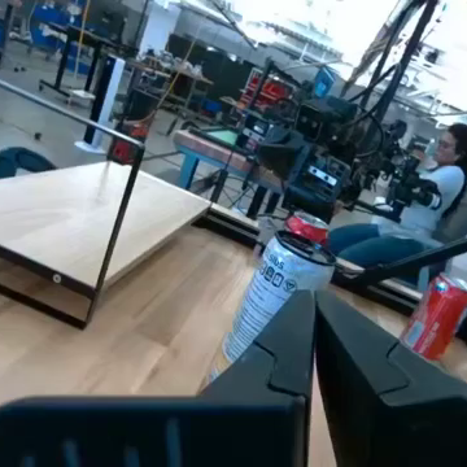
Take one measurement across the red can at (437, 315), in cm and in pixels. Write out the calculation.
Real size ~ 6.0 cm
Edges: (419, 305), (457, 327)
Size in pixels = sqrt((457 - 419)**2 + (327 - 305)**2) = 44 px
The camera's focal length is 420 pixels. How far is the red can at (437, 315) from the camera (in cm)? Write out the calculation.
Depth = focal length * real size / size in pixels = 420 * 6.0 / 44 = 57.3 cm
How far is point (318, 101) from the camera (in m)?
0.615
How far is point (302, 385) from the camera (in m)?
0.061
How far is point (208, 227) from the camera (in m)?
0.767
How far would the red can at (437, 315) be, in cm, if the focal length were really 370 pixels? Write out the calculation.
Depth = focal length * real size / size in pixels = 370 * 6.0 / 44 = 50.5 cm
